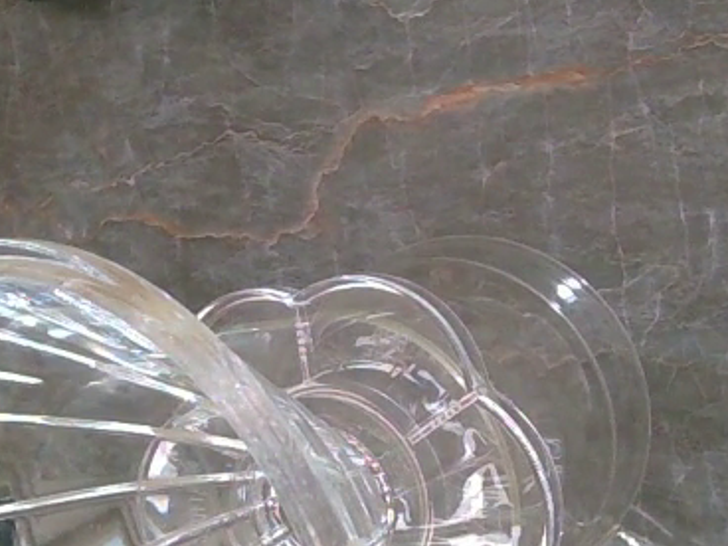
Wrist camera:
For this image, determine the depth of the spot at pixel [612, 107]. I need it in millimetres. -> 226 millimetres
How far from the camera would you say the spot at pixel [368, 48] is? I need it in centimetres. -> 25.9 centimetres
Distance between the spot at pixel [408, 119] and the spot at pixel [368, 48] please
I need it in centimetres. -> 2.7 centimetres
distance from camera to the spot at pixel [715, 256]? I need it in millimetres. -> 214 millimetres
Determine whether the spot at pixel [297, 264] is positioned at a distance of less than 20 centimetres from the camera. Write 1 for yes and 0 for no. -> 0
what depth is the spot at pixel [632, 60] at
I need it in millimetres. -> 223 millimetres
